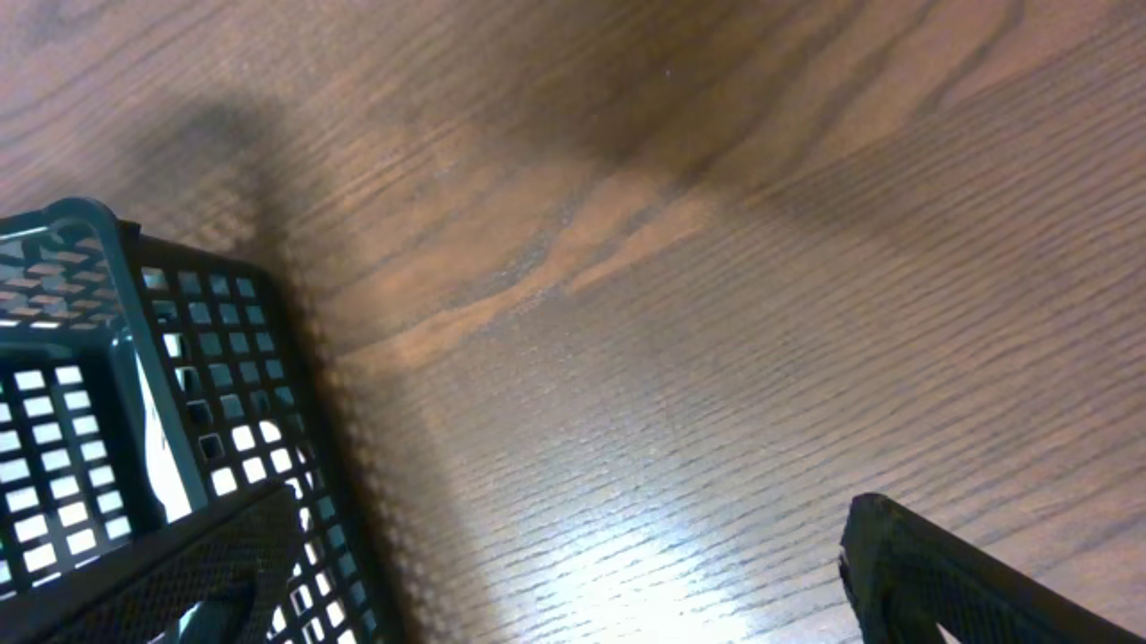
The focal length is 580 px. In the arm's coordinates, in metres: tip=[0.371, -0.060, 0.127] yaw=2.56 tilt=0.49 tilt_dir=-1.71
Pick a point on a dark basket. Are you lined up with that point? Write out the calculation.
Dark basket: at (162, 410)
Going straight down, the gripper lands at: (647, 410)
Offset right in the image ≈ -0.139 m
Offset up in the image ≈ 0.007 m
Image right, in the arm's axes = (cos(yaw), sin(yaw)) = (cos(2.56), sin(2.56)) = (-0.836, 0.549)
Image up, in the arm's axes = (-sin(yaw), cos(yaw)) = (-0.549, -0.836)
Move = offset right × image right + offset up × image up = -0.139 × (-0.836, 0.549) + 0.007 × (-0.549, -0.836) = (0.112, -0.082) m
Goal = tip + move = (0.371, -0.060) + (0.112, -0.082) = (0.483, -0.142) m
Distance to move = √(0.112² + (-0.082)²) = 0.139 m
Lined up (within 0.02 m)? 0.139 ≥ 0.02, so no
